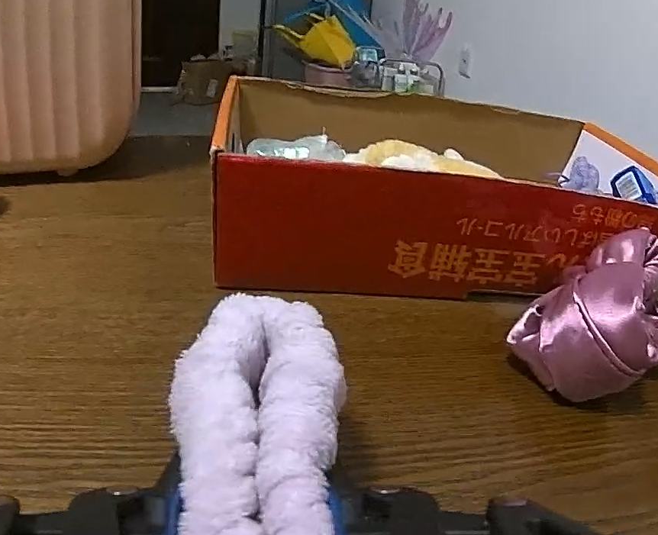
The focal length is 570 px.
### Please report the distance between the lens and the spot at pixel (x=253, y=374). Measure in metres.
Approximately 0.146 metres

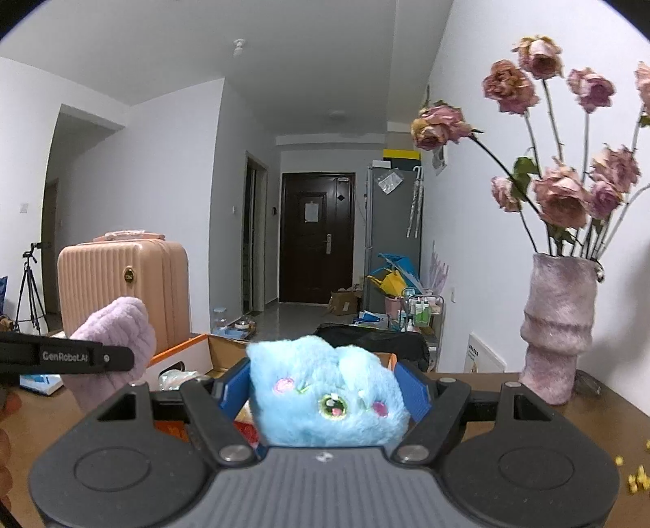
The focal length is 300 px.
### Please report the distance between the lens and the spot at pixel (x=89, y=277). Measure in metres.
Approximately 0.460 metres

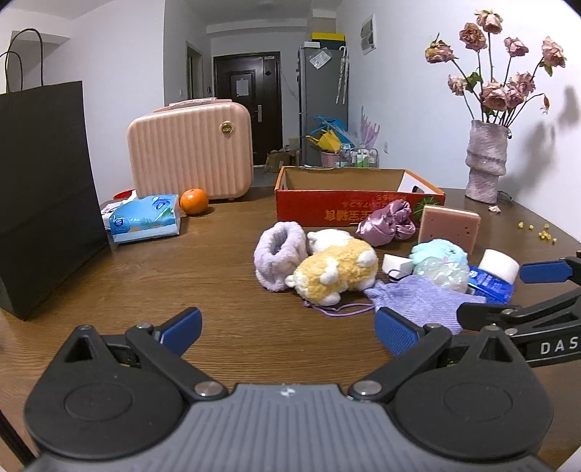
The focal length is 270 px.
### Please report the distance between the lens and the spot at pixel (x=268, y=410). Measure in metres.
Approximately 0.052 metres

